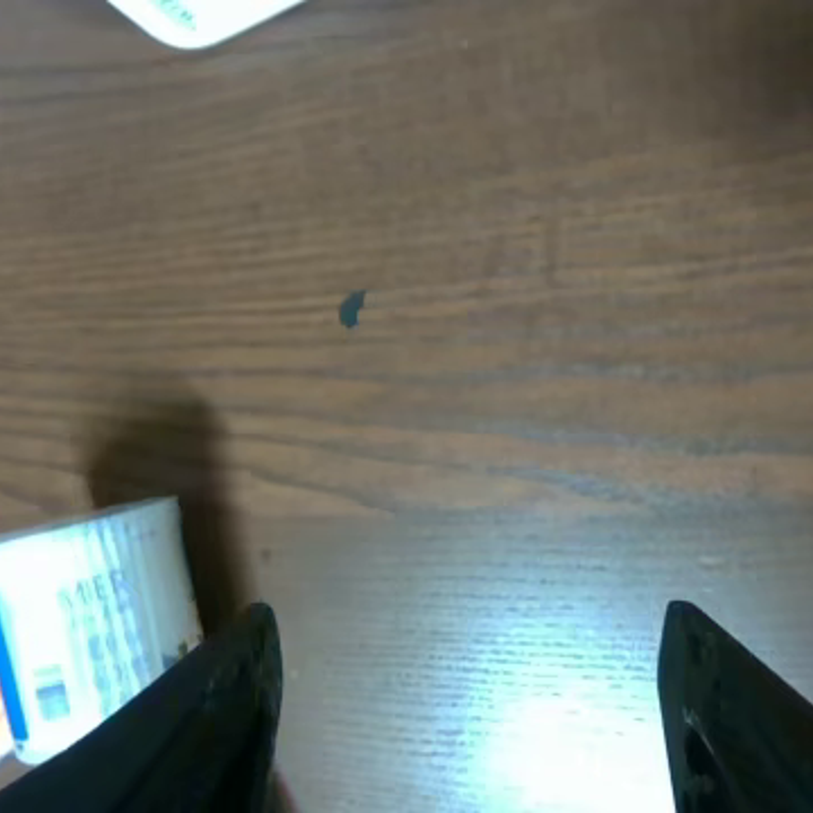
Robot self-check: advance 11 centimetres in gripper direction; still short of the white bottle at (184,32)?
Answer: yes
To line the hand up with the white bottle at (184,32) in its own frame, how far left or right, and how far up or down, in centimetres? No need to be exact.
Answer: It's 12 centimetres to the left and 9 centimetres up in the gripper's frame.
